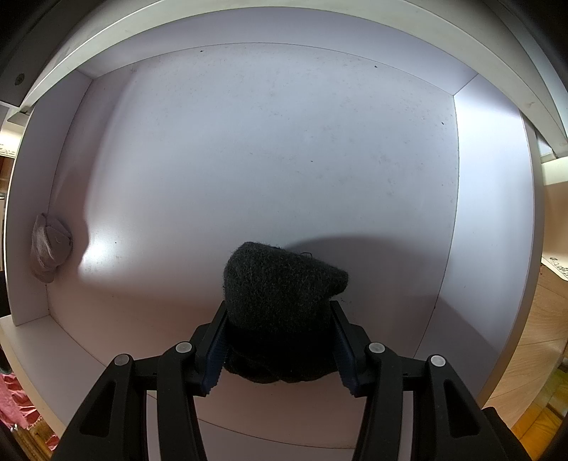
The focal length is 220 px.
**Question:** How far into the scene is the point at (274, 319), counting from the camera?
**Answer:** 9.4 cm.

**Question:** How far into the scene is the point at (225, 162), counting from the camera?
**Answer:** 12.1 cm.

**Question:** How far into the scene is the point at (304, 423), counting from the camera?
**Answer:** 12.5 cm.

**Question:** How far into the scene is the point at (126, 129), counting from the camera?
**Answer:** 12.8 cm.

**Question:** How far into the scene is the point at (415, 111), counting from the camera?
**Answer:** 10.8 cm.

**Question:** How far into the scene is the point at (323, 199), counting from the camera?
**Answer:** 11.6 cm.

